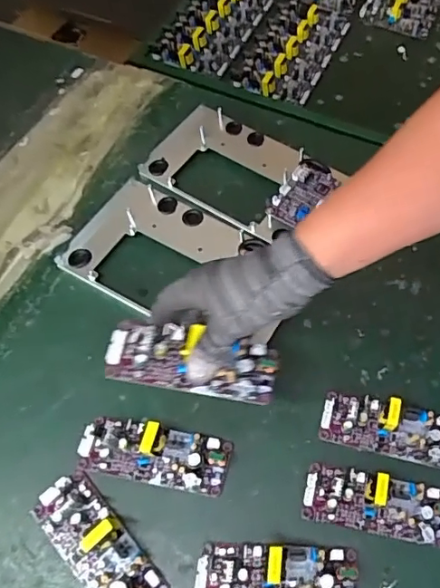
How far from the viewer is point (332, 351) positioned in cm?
56.9

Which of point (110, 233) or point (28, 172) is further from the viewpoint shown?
point (28, 172)

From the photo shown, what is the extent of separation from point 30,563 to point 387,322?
0.421m

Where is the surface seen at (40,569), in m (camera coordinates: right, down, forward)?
(-0.151, 0.245, 0.521)

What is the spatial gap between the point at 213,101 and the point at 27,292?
360mm

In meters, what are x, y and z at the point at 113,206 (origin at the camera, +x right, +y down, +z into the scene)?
(-0.121, -0.114, 0.667)

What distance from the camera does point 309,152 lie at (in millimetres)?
689

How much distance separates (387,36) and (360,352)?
70.0 centimetres

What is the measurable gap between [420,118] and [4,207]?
548 millimetres

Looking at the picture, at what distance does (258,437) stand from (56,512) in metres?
0.195

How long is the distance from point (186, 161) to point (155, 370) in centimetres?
33.3

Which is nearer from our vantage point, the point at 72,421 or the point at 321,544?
the point at 321,544

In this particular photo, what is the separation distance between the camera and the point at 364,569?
1.555 ft

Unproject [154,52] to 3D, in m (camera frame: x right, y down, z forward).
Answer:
(-0.106, -0.445, 0.939)

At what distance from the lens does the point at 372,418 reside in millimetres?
525

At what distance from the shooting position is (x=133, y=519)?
0.524 meters

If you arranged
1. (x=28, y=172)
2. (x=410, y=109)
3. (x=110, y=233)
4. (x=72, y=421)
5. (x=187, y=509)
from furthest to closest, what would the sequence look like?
1. (x=410, y=109)
2. (x=28, y=172)
3. (x=110, y=233)
4. (x=72, y=421)
5. (x=187, y=509)

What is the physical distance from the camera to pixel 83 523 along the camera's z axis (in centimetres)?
51.5

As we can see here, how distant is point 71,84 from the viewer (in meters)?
0.807

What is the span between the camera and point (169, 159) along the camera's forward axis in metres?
0.700

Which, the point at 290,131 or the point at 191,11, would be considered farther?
the point at 191,11

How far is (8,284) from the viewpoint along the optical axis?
653mm

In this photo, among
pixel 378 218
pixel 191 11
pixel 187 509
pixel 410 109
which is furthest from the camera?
pixel 191 11
